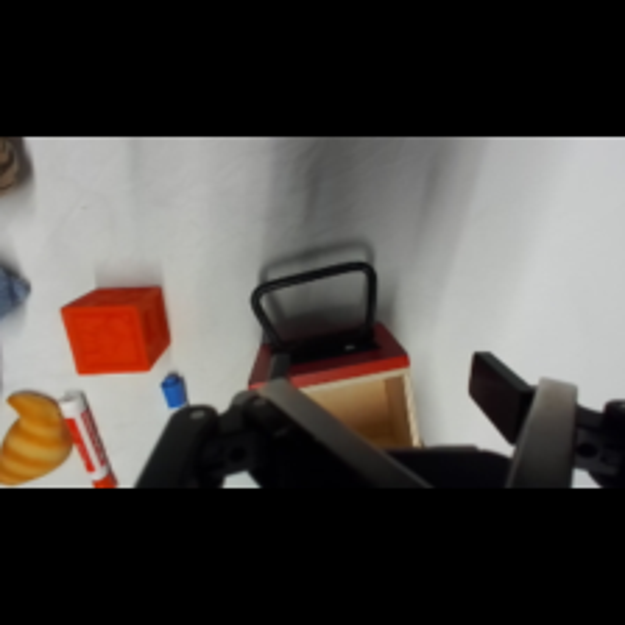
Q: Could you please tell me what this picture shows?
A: It shows a robot gripper over a pale surface, near an open wooden box with a black handle and several small objects.
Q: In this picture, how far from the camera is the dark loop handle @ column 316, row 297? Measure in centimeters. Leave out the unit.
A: 31.1
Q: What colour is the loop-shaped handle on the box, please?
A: It is black.
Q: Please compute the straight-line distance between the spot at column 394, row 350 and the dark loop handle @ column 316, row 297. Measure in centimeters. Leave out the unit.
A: 9.3
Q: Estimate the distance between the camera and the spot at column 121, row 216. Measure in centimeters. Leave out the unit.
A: 27.6
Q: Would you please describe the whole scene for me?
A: A dark gripper reaches in from the bottom of the view, in front of a small open box with a red edge and a black loop handle. To the left, on a whitish surface, are a red-orange block, a small blue object, a white and red marker-like cylinder and a ridged golden-brown item shaped like a pastry. Two more objects, one brownish and one blue-grey, are partly visible at the left edge.
